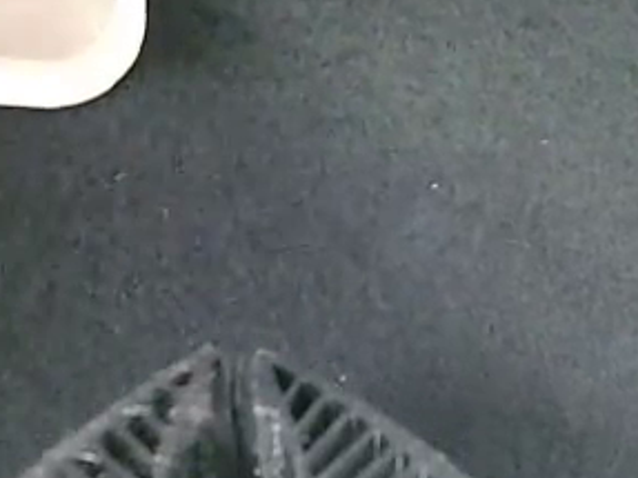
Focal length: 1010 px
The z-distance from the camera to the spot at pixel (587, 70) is 199 millimetres.
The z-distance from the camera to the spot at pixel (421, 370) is 177 millimetres.
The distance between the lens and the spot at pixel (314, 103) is 189 millimetres.
